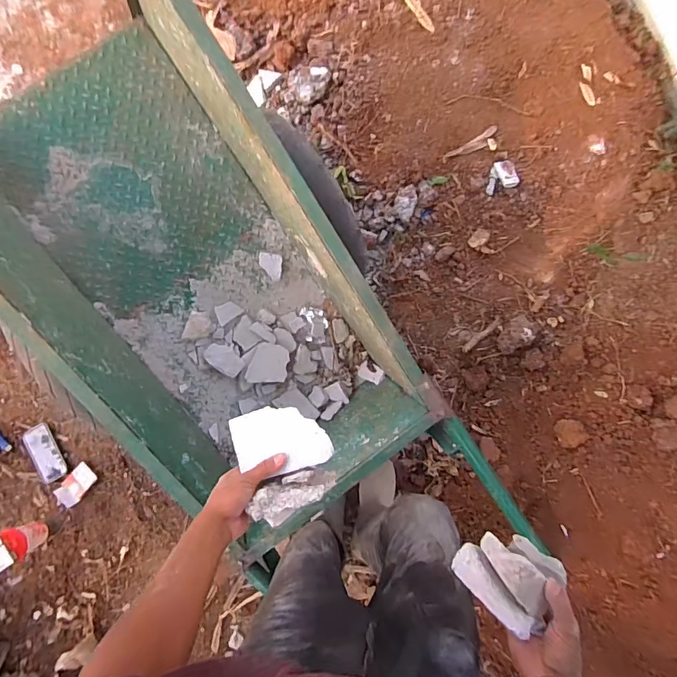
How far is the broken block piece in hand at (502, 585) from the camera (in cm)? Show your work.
Endpoints: (460, 547), (544, 631)
True size ~ 15.0 cm
Size in the image = sqrt((544 - 460)**2 + (631 - 547)**2) = 119 px
Focal length ~ 460 px
Depth = focal length * true size / size in the image = 460 * 15.0 / 119 = 58.0 cm
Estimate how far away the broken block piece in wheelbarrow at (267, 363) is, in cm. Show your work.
Endpoints: (248, 363), (288, 363)
True size ~ 10.5 cm
Size in the image = 288 - 248 = 40 px
Depth = focal length * true size / size in the image = 460 * 10.5 / 40 = 120.8 cm
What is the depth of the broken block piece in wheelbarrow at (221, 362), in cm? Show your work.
Endpoints: (208, 345), (240, 372)
True size ~ 10.5 cm
Size in the image = sqrt((240 - 208)**2 + (372 - 345)**2) = 42 px
Depth = focal length * true size / size in the image = 460 * 10.5 / 42 = 115.0 cm
